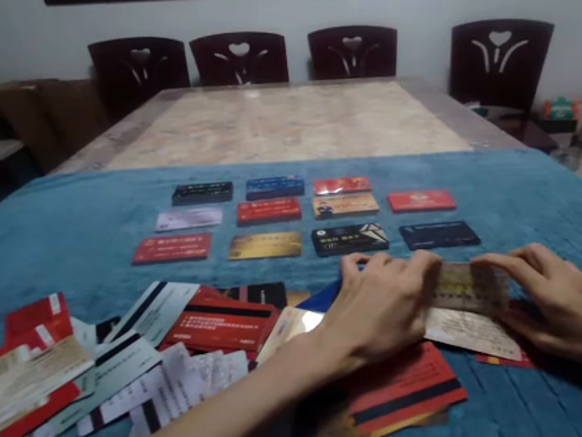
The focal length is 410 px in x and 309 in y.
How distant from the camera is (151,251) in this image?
53.5 cm

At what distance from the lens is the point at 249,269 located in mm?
487

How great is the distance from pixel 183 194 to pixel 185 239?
0.14 metres

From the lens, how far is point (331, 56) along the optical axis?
5.783 ft

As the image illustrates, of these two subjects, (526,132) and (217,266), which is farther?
(526,132)

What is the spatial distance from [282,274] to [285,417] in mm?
183

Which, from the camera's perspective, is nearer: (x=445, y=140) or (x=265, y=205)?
(x=265, y=205)

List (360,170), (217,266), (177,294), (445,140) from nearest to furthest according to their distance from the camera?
(177,294) → (217,266) → (360,170) → (445,140)

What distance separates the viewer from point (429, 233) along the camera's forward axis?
0.51 m

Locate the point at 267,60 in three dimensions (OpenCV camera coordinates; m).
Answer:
(-0.106, -0.946, 1.754)

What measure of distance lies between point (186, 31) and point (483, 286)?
190.7 cm

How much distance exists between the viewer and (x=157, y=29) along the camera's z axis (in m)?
1.76

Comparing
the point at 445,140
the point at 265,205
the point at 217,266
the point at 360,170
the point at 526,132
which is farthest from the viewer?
the point at 526,132

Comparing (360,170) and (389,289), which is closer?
(389,289)

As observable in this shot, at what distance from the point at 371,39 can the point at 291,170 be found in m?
1.44

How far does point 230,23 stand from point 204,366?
189.1cm

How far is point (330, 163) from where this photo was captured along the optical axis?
0.73 metres

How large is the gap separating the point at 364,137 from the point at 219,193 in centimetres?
37.8

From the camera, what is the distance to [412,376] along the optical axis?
33.6 centimetres

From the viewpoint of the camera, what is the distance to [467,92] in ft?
5.75

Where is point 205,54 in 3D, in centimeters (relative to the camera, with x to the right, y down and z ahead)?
(-38.8, -98.5, 178.3)

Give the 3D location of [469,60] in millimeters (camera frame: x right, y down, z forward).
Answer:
(804, -941, 1678)

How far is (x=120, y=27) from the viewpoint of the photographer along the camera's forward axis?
1783 millimetres
